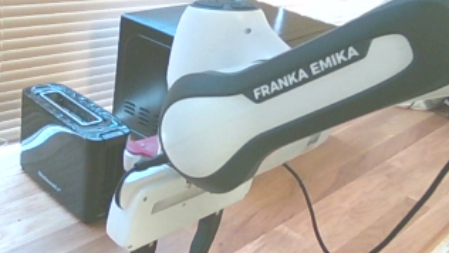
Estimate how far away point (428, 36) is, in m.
0.344
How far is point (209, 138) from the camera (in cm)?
43.1
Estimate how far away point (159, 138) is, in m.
0.595
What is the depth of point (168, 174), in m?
0.589
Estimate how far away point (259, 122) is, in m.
0.413
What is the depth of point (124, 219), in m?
0.567
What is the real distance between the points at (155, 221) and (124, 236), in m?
0.039
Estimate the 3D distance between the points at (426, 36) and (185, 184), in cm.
32.4
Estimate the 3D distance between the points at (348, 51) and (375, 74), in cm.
2.3
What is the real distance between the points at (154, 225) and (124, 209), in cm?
4.4
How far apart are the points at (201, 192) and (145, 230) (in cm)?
8.1
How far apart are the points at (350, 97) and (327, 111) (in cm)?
1.9
